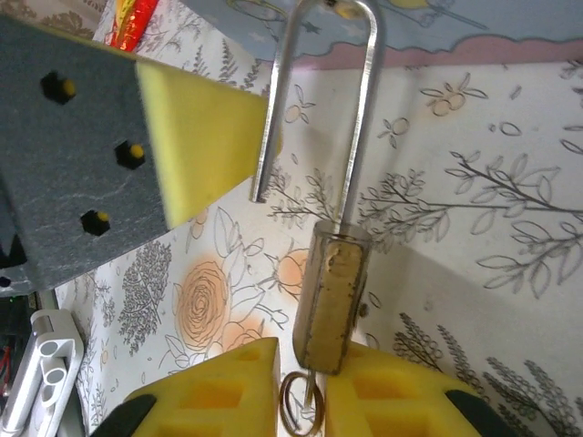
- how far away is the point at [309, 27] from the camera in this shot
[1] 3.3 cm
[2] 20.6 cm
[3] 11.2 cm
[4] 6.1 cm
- 3
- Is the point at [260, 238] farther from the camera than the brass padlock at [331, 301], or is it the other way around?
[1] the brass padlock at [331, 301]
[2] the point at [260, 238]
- 2
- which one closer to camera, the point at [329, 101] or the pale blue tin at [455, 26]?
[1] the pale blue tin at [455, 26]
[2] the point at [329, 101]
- 1
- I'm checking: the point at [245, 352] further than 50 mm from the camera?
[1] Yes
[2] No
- 1
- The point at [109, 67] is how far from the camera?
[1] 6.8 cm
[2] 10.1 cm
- 1
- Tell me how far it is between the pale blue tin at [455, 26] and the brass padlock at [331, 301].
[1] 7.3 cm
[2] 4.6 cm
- 1
